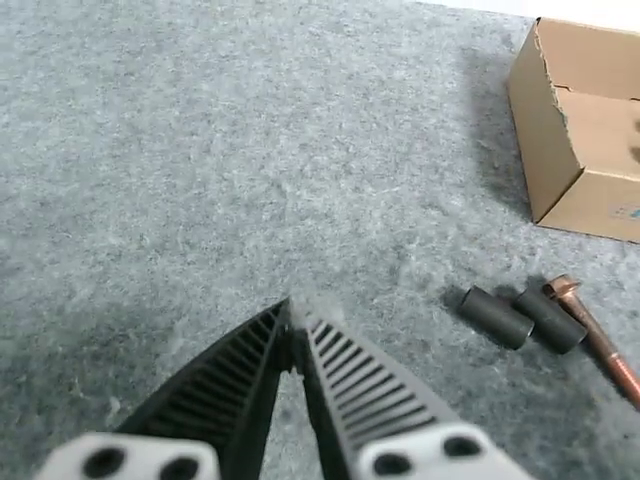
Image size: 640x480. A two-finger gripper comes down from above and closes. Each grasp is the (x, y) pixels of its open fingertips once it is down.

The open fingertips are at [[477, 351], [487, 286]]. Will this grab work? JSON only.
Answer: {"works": true}

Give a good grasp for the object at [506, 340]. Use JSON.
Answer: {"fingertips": [[477, 355], [487, 283]]}

